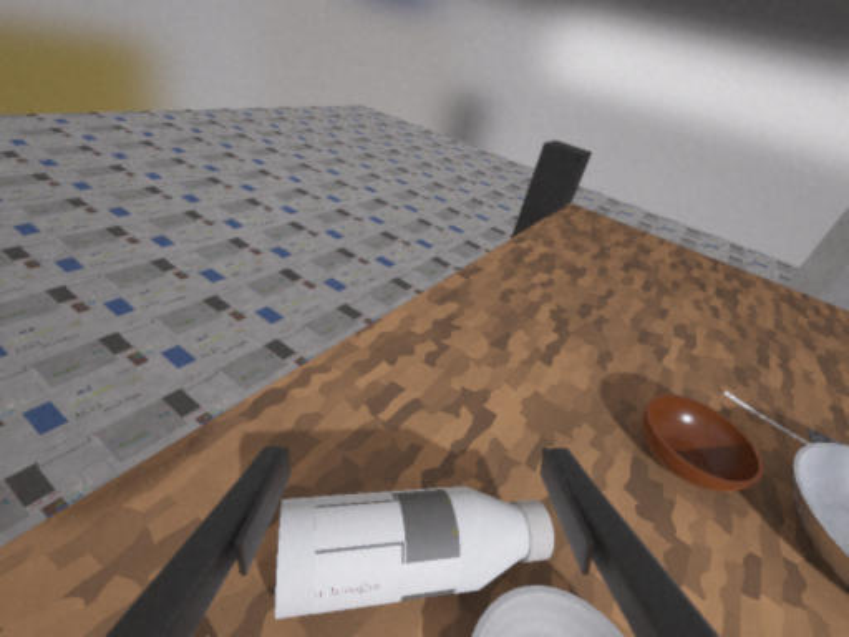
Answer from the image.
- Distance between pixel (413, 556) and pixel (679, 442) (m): 0.259
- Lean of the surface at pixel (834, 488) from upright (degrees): 49
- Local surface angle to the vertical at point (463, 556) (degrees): 45
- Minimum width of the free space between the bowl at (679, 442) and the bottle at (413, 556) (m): 0.123
